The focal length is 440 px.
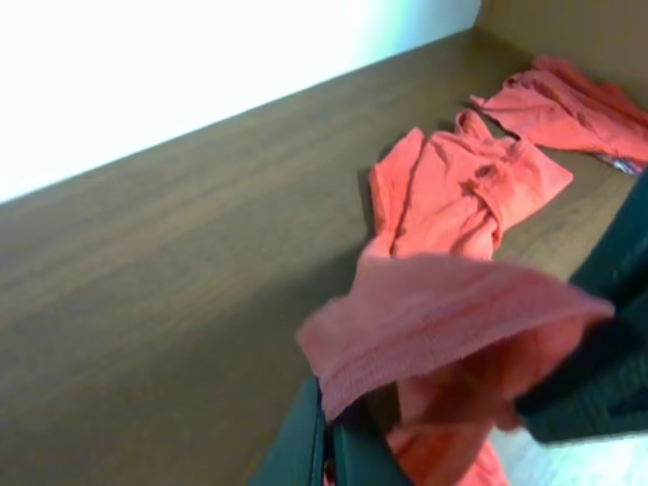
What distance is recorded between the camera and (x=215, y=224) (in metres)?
0.492

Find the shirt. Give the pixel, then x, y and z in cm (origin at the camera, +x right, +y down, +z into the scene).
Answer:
(467, 189), at (18.2, -6.8, 55.2)

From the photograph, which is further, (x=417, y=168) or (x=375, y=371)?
(x=417, y=168)

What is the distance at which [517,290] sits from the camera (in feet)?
0.270

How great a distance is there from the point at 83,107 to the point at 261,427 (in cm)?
37.5

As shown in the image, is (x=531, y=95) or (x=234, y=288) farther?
(x=531, y=95)

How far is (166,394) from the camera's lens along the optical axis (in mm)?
367

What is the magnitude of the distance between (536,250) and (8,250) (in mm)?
582

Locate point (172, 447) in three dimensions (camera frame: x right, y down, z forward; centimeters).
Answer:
(-11.8, 16.0, 34.2)

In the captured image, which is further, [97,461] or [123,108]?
[123,108]

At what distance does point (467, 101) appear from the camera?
74.0 cm

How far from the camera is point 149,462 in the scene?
13.12 inches

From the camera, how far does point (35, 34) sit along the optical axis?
39.6cm

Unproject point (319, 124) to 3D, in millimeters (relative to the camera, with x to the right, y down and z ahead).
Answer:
(-7, -172, 638)

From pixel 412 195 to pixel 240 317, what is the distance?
0.839 ft

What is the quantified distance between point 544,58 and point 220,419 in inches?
33.83

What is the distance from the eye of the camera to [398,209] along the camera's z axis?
0.526m

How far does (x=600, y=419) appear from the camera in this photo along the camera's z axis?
8.3 centimetres
